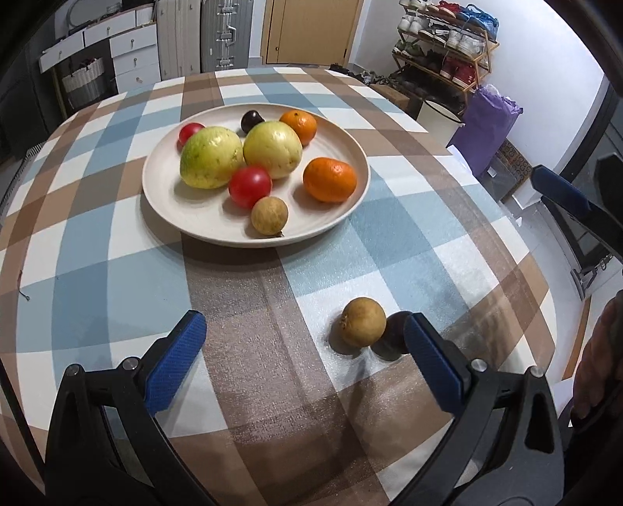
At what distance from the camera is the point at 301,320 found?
14.0 centimetres

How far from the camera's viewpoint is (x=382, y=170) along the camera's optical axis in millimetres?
244

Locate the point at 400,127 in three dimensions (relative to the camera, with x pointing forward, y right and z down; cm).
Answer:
(32.8, 15.2, -18.5)

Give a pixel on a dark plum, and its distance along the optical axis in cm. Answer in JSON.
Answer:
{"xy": [251, 120], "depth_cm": 22.1}

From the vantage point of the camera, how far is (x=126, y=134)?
0.226 metres

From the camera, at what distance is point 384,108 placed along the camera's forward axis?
1.206 feet

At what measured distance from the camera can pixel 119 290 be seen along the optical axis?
12.6 centimetres

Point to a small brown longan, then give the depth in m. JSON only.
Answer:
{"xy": [269, 215], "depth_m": 0.149}

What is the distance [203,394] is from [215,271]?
7.9cm

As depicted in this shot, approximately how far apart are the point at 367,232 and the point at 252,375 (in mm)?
135

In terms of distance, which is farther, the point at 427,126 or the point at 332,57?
the point at 332,57

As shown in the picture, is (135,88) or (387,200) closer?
(387,200)

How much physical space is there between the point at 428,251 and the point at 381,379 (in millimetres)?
117

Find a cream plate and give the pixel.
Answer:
(331, 215)

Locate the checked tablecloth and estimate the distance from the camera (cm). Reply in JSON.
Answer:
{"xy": [116, 253], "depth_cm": 14.0}

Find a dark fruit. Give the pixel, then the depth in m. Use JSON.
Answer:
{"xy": [393, 343], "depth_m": 0.124}

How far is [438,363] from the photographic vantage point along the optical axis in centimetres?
7.1

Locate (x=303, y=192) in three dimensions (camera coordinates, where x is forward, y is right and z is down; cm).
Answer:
(19.7, -0.1, -4.3)

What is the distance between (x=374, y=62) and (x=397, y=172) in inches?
88.04

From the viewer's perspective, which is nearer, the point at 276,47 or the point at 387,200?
the point at 387,200

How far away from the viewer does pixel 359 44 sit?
1740 mm

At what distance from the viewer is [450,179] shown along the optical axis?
26.7 centimetres
